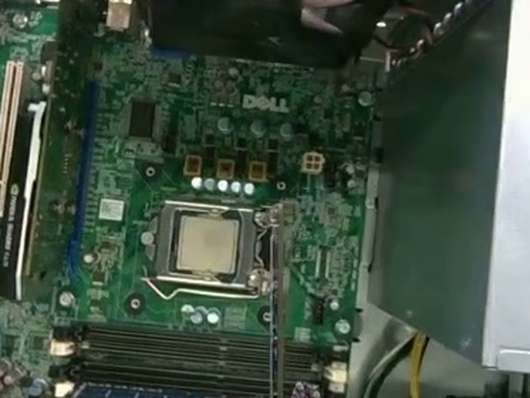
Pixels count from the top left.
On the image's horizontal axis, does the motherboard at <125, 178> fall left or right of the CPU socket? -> Left.
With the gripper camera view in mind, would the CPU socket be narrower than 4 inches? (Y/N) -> Y.
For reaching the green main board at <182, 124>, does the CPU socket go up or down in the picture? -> Up.
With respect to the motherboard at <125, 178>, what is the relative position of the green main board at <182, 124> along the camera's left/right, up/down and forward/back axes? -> 1.3 inches right / 1.2 inches up / 0.1 inches forward.
